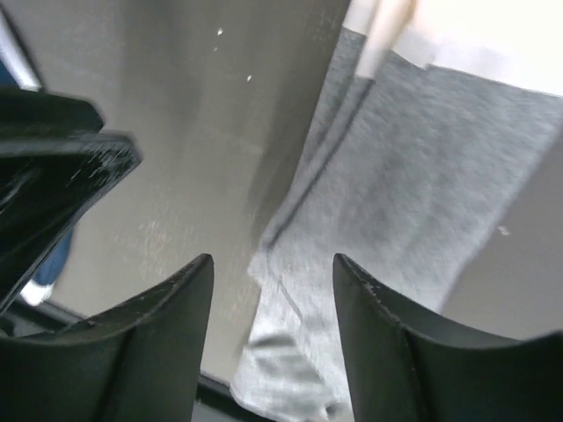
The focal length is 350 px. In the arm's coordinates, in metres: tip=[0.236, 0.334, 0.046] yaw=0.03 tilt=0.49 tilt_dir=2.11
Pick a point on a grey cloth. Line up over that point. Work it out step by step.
Grey cloth: pixel (425, 154)
Going straight down, the gripper lands at: (289, 227)
Gap right in the picture ≈ 0.057 m
Gap up in the picture ≈ 0.043 m
Picture right, in the arm's axes = (cos(yaw), sin(yaw)) = (cos(0.03), sin(0.03)) = (1.000, 0.030)
Picture up, in the arm's axes = (-sin(yaw), cos(yaw)) = (-0.030, 1.000)
Move = gap right × picture right + gap up × picture up = 0.057 × (1.000, 0.030) + 0.043 × (-0.030, 1.000) = (0.056, 0.045) m
Target = tip + move = (0.236, 0.334) + (0.056, 0.045) = (0.292, 0.379) m
Distance to move = √(0.056² + 0.045²) = 0.072 m
Lined up before moving (within 0.02 m)? 0.072 ≥ 0.02, so no
